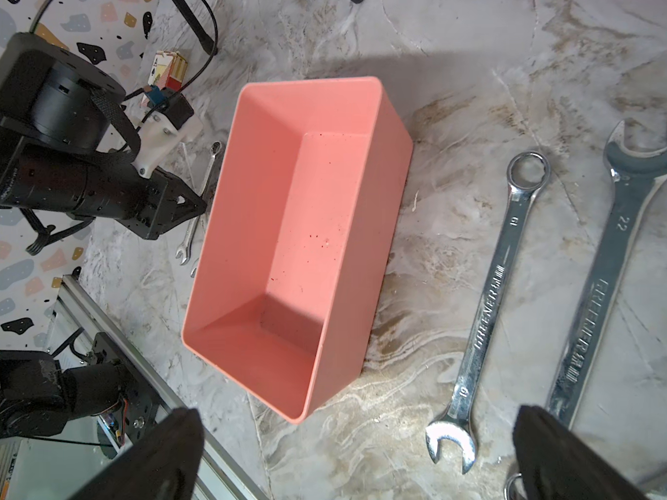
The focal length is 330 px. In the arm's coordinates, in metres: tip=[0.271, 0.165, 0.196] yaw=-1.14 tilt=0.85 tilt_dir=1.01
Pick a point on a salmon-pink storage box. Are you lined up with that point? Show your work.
Salmon-pink storage box: pixel (309, 194)
Where the gripper would land if lowered vertically: (490, 357)
Error right in the picture ~ -0.171 m
Error up in the picture ~ 0.145 m
Picture right, in the arm's axes = (cos(yaw), sin(yaw)) = (cos(-1.14), sin(-1.14)) = (0.418, -0.909)
Picture up, in the arm's axes = (-sin(yaw), cos(yaw)) = (0.909, 0.418)
Move = error right * picture right + error up * picture up = -0.171 * (0.418, -0.909) + 0.145 * (0.909, 0.418) = (0.060, 0.216) m
Target = tip + move = (0.271, 0.165) + (0.060, 0.216) = (0.331, 0.381) m
Length of the move = sqrt(0.060**2 + 0.216**2) = 0.224 m
Lined up (within 0.02 m)? 0.224 >= 0.02, so no
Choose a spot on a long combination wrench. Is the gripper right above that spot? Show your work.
Long combination wrench: pixel (641, 171)
Where the gripper would land if lowered vertically: (490, 357)
Error right in the picture ~ 0.101 m
Error up in the picture ~ 0.113 m
Picture right, in the arm's axes = (cos(yaw), sin(yaw)) = (cos(-1.14), sin(-1.14)) = (0.418, -0.909)
Picture up, in the arm's axes = (-sin(yaw), cos(yaw)) = (0.909, 0.418)
Move = error right * picture right + error up * picture up = 0.101 * (0.418, -0.909) + 0.113 * (0.909, 0.418) = (0.145, -0.045) m
Target = tip + move = (0.271, 0.165) + (0.145, -0.045) = (0.416, 0.120) m
Length of the move = sqrt(0.145**2 + (-0.045)**2) = 0.152 m
Lined up (within 0.02 m)? 0.152 >= 0.02, so no
